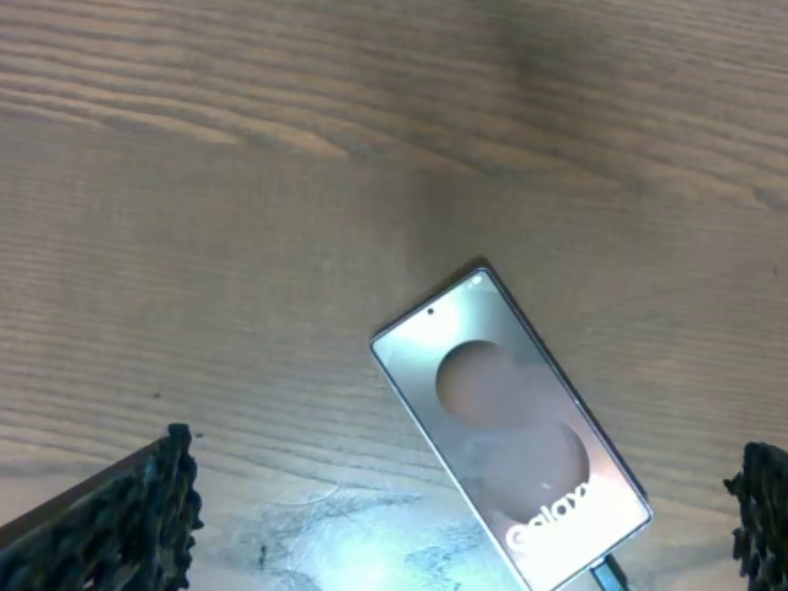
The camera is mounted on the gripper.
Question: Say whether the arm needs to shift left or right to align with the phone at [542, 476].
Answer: right

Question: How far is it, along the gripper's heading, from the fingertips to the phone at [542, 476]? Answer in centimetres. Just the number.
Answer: 15.5

